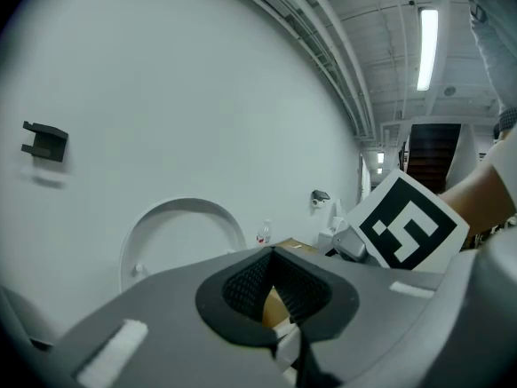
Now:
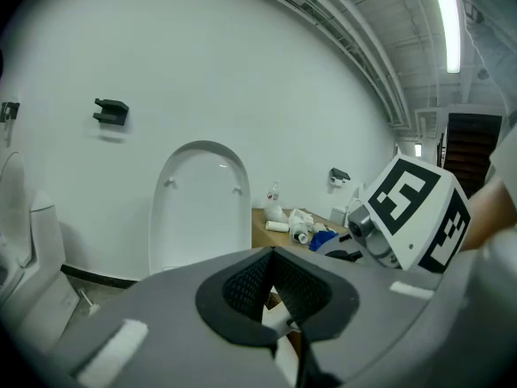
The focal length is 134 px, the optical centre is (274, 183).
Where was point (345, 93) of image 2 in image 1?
[320, 111]
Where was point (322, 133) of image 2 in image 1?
[303, 155]
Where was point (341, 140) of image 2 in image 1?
[319, 160]
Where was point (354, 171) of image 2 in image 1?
[330, 188]
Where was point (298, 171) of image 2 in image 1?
[282, 201]
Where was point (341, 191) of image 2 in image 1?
[321, 210]
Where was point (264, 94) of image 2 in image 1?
[244, 114]
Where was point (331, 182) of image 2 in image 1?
[313, 204]
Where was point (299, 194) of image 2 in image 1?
[285, 225]
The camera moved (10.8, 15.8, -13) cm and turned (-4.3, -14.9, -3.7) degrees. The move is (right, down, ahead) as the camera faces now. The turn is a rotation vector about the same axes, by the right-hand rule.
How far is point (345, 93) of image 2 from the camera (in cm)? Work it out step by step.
Same point in image 1: (320, 111)
Lens distortion: too large to triangulate
Depth ≈ 125.7 cm
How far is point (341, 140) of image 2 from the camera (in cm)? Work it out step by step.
Same point in image 1: (319, 160)
Lens distortion: too large to triangulate
Depth ≈ 128.6 cm
